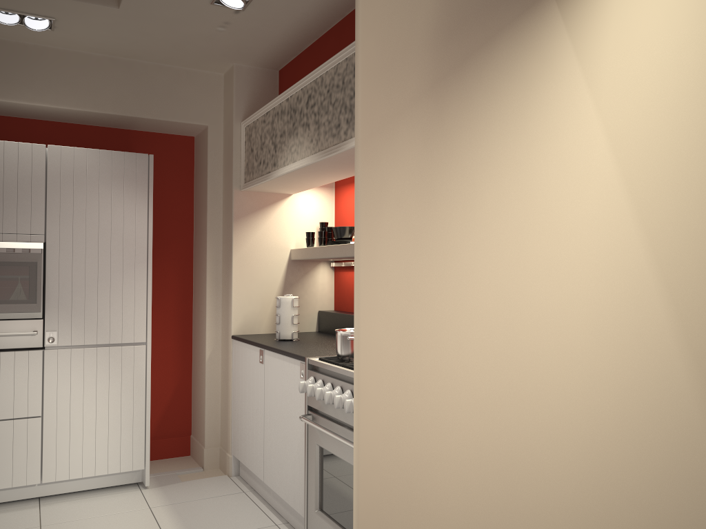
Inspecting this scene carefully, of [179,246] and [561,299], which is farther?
[179,246]

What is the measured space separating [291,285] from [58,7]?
235cm

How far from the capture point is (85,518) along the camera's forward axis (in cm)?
363

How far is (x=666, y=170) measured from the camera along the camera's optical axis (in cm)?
18

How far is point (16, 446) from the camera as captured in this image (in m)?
3.76

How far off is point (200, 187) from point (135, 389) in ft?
5.38

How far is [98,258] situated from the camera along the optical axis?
4.00 metres

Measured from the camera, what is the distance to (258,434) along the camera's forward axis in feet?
12.8

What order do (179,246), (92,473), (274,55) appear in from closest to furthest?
(92,473), (274,55), (179,246)

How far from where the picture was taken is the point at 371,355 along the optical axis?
333 millimetres

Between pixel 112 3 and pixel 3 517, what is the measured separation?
311cm

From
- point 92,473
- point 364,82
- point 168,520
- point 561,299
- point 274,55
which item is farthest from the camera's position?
point 274,55

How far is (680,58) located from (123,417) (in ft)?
14.2

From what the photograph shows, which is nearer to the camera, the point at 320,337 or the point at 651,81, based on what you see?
the point at 651,81

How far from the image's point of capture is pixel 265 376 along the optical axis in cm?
381

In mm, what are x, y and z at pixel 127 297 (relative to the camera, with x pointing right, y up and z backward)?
(-1502, -243, -4080)

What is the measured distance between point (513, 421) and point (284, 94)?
146 inches

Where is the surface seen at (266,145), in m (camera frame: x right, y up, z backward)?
(-0.57, 0.76, -4.05)

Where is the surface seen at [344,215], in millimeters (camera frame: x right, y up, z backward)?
(-66, 351, -4697)

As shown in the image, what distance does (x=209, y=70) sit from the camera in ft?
15.3

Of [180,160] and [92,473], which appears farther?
[180,160]

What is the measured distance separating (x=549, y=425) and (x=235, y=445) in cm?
440

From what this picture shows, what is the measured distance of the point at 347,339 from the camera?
10.1 feet
